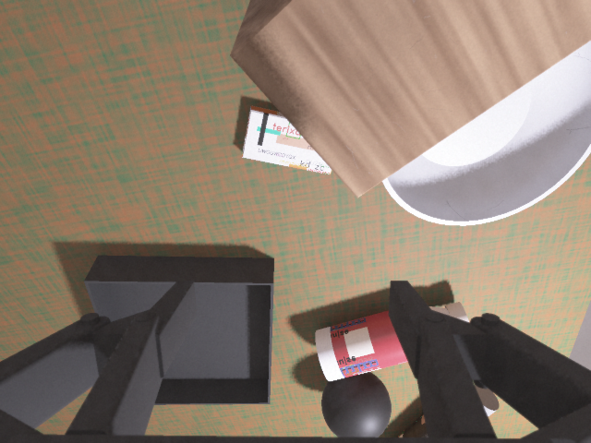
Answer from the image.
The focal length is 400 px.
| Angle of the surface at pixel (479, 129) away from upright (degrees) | 90° |
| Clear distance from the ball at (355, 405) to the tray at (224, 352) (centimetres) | 5 cm |
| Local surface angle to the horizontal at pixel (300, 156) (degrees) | 0° |
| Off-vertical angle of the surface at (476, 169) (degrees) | 63° |
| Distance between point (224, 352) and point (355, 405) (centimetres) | 14 cm |
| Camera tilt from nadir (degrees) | 36° |
